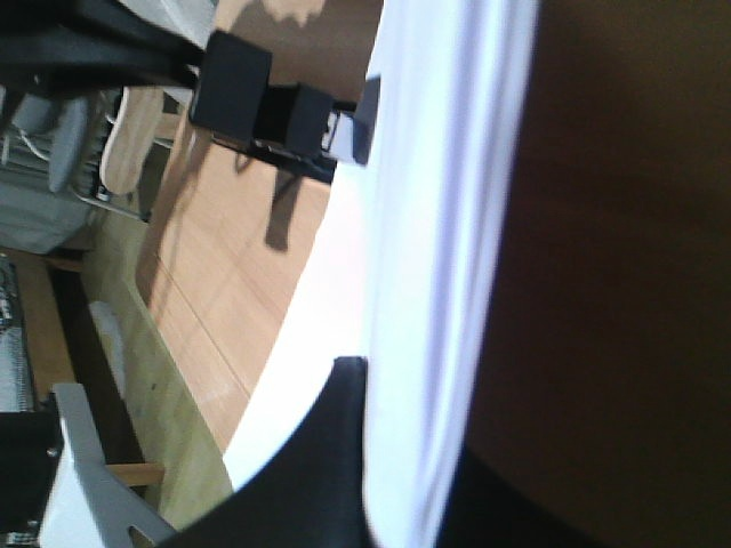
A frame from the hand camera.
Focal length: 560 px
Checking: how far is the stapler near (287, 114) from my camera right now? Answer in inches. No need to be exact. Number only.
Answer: 8
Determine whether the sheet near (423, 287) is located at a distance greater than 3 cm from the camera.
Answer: Yep
